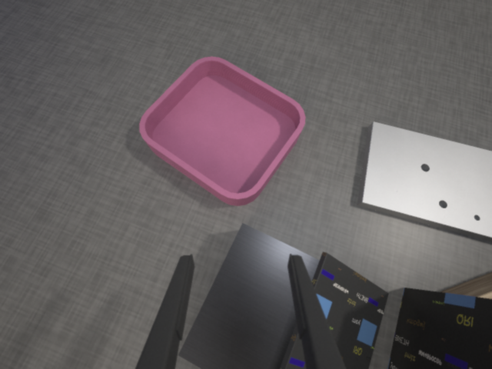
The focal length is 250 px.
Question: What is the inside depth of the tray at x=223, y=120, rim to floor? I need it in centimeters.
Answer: 2.3 cm

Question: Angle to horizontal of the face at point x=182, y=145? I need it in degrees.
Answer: 0°

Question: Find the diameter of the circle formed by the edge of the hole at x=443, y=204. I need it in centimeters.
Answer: 0.9 cm

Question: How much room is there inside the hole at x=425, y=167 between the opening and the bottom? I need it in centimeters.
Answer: 0.9 cm

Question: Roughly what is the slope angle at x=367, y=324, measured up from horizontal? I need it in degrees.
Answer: 32°

